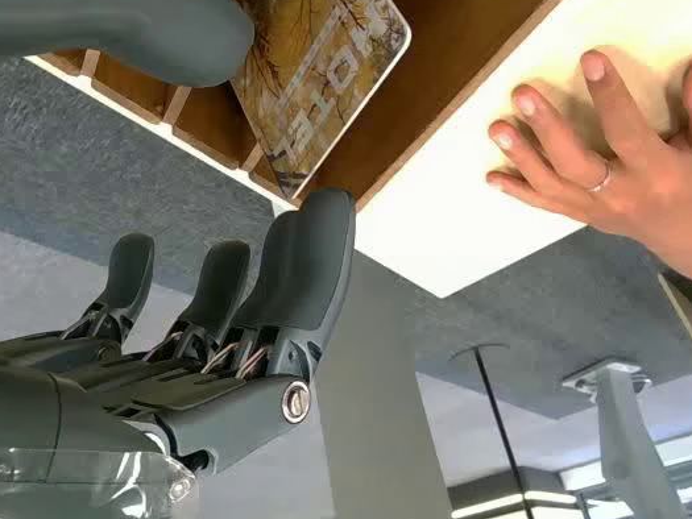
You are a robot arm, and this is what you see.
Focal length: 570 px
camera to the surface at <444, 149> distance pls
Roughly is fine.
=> 38 centimeters
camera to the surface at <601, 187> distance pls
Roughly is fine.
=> 37 centimeters
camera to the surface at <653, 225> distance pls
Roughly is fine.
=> 40 centimeters
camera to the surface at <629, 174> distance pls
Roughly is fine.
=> 36 centimeters
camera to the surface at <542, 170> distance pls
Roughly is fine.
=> 37 centimeters
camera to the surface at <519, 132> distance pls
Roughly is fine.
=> 36 centimeters
